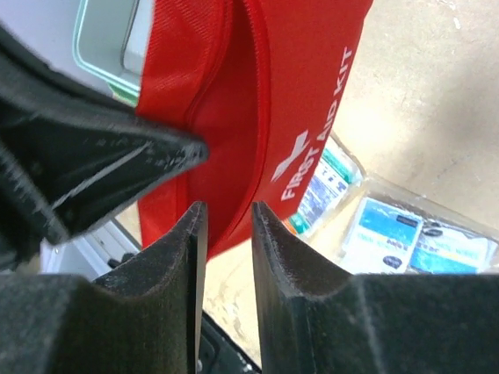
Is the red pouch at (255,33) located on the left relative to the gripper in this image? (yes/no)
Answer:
No.
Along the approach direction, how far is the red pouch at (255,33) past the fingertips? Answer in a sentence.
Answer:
In the gripper's forward direction, the gap from the tips to the red pouch at (255,33) measures 4.9 centimetres.
